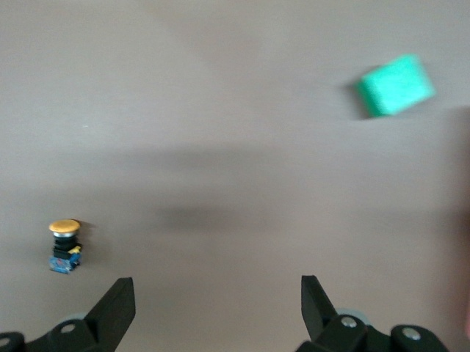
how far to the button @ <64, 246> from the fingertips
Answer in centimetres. 36.5 cm
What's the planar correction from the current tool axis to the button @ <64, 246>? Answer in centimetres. 24.7 cm to the left; 7.5 cm down
